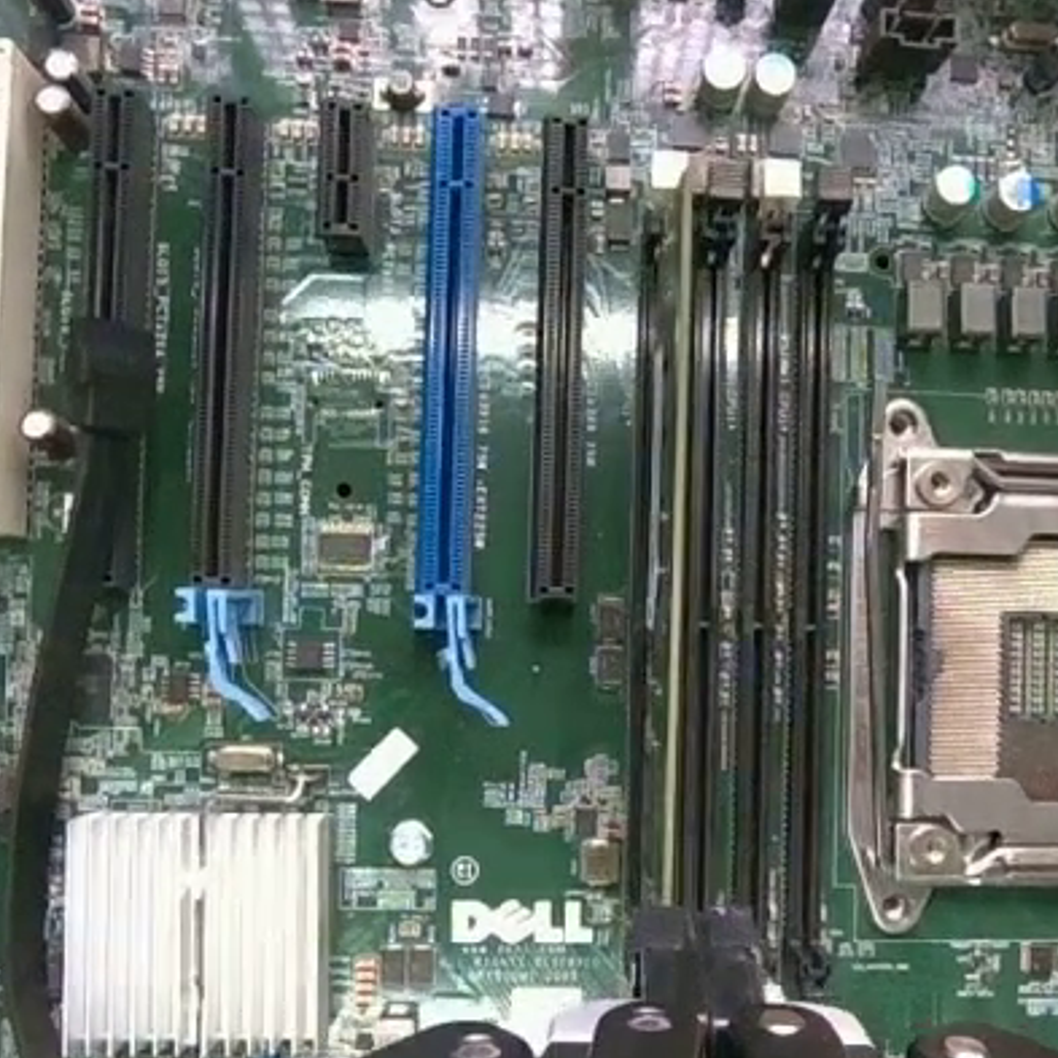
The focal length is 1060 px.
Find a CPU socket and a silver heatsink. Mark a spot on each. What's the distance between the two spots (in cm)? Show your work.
CPU socket: pixel (1035, 650), depth ≈ 20.7 cm
Silver heatsink: pixel (195, 913), depth ≈ 18.7 cm
Gap across the image ≈ 16.3 cm
Depth gap = 20.7 - 18.7 = 2.0 cm
Total distance = √(gap across the image² + depth gap²) = √(16.3² + 2.0²) = 16.4 cm
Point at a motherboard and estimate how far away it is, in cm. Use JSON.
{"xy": [512, 448], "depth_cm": 20.2}
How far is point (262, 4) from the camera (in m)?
0.20
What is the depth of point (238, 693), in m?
0.18
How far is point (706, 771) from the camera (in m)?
0.20
